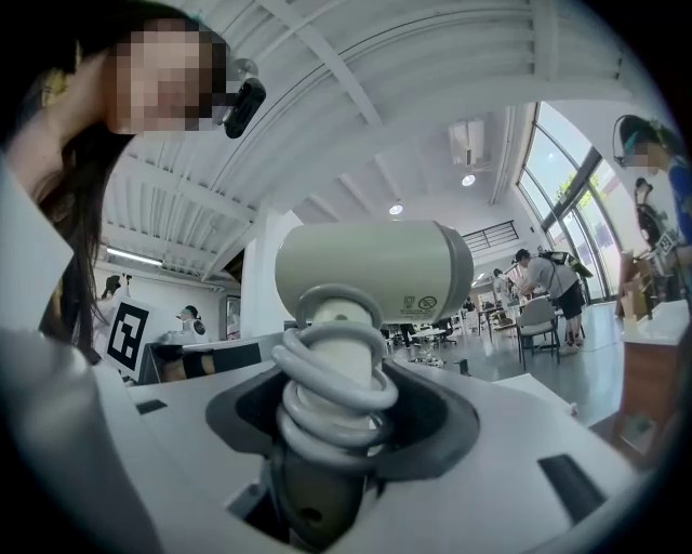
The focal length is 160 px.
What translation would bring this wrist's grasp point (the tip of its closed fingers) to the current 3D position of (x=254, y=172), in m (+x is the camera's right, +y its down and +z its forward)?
(-0.943, -1.208, 1.342)

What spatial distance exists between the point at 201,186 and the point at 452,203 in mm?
7576

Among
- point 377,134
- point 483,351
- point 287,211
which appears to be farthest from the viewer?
point 483,351

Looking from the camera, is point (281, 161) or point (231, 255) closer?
point (281, 161)

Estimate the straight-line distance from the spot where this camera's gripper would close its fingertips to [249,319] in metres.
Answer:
1.91

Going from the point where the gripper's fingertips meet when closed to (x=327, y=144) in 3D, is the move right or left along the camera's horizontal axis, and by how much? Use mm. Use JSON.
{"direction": "left", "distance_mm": 138}

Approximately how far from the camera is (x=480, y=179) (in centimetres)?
454.9

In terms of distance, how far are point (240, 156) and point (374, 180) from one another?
17.634 feet

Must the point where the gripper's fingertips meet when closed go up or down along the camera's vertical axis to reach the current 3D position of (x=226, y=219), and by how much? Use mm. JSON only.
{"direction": "up", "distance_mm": 929}

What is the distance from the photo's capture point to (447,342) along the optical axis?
156.04 inches

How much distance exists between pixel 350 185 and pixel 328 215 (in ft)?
5.38

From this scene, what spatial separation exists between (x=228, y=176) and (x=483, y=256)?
6997mm

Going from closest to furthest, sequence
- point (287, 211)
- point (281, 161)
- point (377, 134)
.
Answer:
point (377, 134), point (281, 161), point (287, 211)

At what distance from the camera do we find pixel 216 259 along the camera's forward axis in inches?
103.00

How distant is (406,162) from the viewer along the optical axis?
459.1 cm

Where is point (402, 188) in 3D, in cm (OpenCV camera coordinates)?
(237.2, -358.3, 574.2)

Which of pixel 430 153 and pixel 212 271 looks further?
pixel 430 153

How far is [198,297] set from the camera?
3223 millimetres

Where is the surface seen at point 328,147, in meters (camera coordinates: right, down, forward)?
(-0.136, -1.235, 1.280)

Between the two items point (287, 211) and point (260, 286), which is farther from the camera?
point (287, 211)

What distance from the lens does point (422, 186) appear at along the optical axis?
556.2 centimetres

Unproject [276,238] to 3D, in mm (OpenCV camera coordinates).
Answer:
(-740, -455, 1713)

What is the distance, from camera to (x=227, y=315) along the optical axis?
2402mm

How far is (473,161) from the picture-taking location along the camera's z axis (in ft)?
10.82

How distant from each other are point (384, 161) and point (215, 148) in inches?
200.35

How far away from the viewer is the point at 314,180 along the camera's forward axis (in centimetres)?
153.1

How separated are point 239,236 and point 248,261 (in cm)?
38.6
